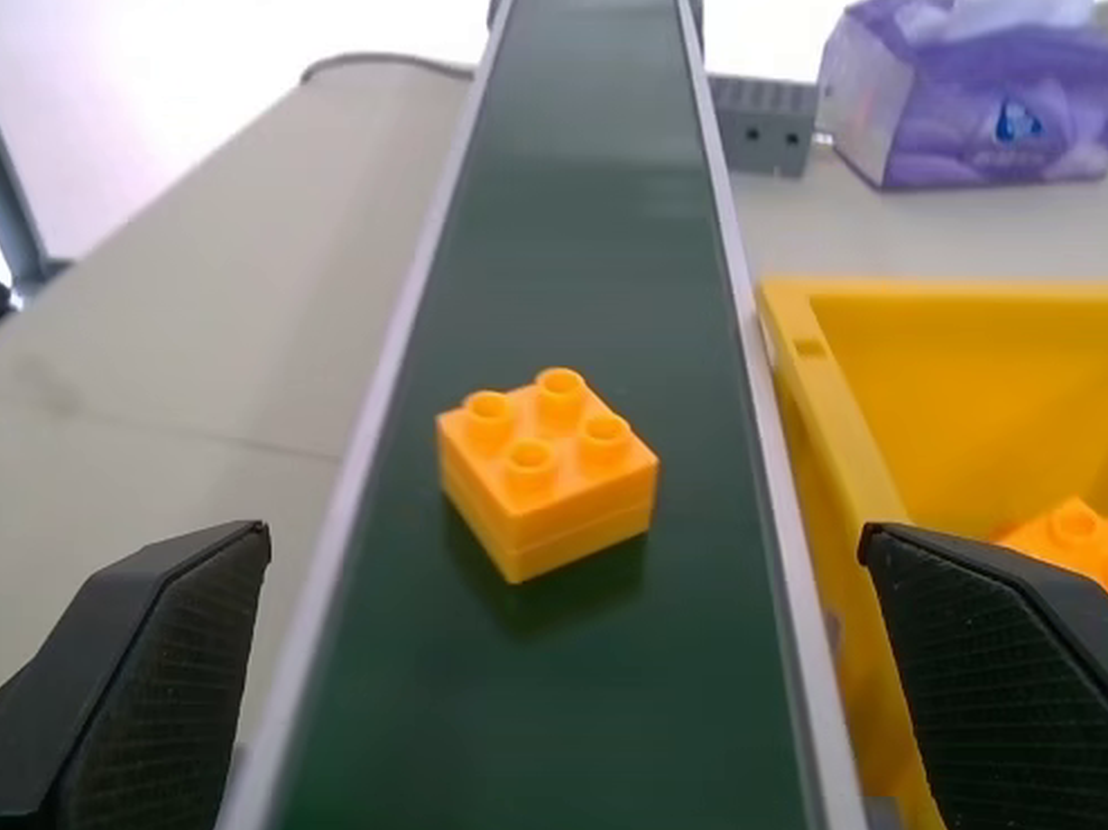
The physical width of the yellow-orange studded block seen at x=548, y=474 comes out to 3.4 centimeters.
